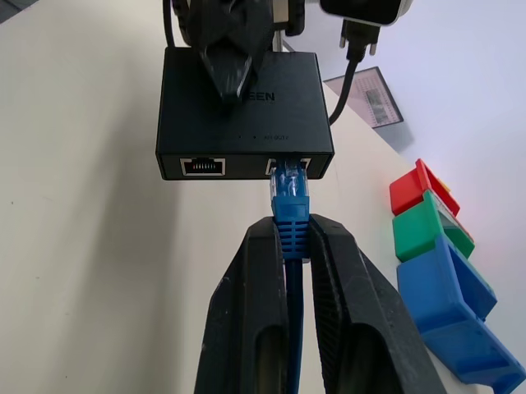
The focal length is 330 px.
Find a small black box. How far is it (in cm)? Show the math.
Location: (209, 139)
Edge pixels: (159, 113), (326, 113)
Apparent size = 326 - 159 = 167 px
Actual size ≈ 6.1 cm
Depth = focal length * actual size / apparent size = 330 * 6.1 / 167 = 12.1 cm
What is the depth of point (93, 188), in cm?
20.3
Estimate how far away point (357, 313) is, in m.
0.060
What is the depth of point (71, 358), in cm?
15.1
